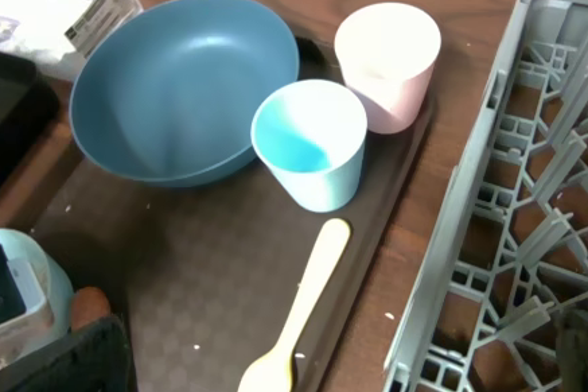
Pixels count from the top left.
| the spoon alignment move from the tool axis | 46 mm left and 167 mm down |
| the spoon depth from viewpoint | 294 mm |
